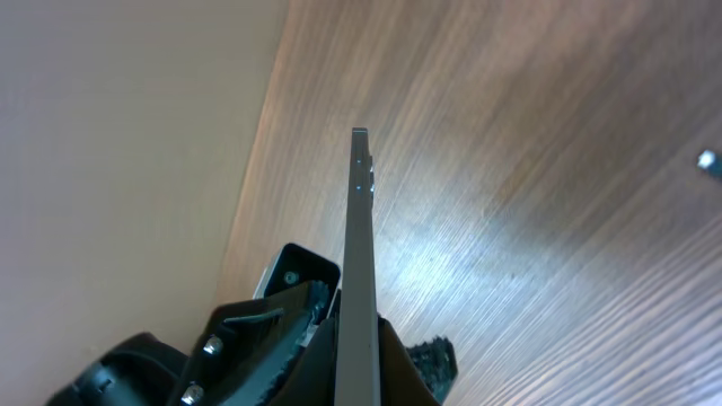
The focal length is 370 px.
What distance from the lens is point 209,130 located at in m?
0.546

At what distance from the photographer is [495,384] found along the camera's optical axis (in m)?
0.415

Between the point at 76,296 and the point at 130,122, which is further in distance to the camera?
the point at 76,296

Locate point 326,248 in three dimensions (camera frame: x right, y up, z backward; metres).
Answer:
(-0.047, -0.071, -0.557)

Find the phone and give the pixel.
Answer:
[360, 226]

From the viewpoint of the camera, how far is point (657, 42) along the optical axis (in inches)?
10.71

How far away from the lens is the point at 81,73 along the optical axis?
386mm

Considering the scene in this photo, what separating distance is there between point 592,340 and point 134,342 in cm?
37.9

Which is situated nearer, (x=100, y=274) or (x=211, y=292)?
(x=100, y=274)

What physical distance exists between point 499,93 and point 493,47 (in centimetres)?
4.3

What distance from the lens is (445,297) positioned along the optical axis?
17.21 inches

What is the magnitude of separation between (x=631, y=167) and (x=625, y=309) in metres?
0.125

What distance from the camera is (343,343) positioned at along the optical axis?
73 mm

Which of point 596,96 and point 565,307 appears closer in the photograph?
point 596,96

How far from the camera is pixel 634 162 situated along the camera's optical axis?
0.295 meters

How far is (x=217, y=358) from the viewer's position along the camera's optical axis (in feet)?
0.505

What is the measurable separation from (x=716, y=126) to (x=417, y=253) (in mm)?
288

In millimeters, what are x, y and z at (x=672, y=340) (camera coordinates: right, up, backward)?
(262, -114, -301)
